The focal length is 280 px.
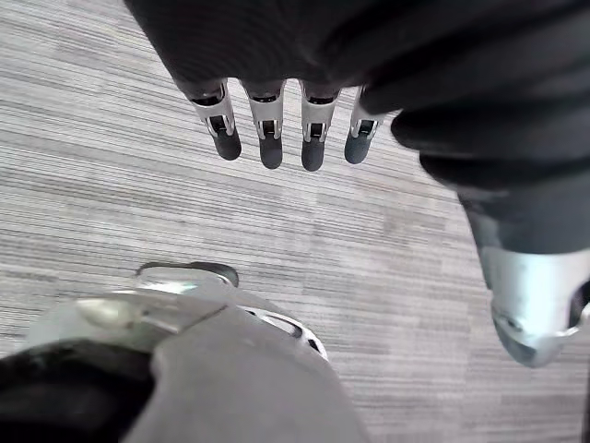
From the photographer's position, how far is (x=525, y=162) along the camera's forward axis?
6.2cm

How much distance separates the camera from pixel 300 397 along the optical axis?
0.119 m

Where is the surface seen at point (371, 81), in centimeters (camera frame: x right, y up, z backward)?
(1.8, 3.8, -7.2)

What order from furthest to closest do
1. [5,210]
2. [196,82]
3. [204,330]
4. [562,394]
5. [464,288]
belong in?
1. [562,394]
2. [464,288]
3. [5,210]
4. [204,330]
5. [196,82]

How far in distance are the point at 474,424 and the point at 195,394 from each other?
3.138 feet

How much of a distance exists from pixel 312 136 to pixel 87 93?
57.4 centimetres

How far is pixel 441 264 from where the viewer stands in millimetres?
743

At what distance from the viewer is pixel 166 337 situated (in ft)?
0.362

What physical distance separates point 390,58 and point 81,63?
0.679 m

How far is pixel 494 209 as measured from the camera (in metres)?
0.073

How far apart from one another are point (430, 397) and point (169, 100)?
91.5 centimetres

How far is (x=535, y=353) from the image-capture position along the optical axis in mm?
105

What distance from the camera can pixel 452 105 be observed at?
0.063 m

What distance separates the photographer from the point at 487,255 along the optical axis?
3.51 inches

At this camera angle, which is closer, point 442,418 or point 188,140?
point 188,140

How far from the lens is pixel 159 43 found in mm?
73

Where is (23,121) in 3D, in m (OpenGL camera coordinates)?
(-0.488, 0.189, -0.483)

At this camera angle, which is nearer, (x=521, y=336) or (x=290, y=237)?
(x=521, y=336)

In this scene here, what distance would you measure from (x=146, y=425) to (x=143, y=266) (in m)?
0.528

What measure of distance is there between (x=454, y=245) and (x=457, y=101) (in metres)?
0.799

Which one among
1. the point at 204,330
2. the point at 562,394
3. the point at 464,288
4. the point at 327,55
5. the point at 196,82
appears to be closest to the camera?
the point at 327,55

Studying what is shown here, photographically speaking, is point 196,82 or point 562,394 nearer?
point 196,82

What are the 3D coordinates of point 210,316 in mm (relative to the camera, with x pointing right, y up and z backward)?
(-49, -45, -147)
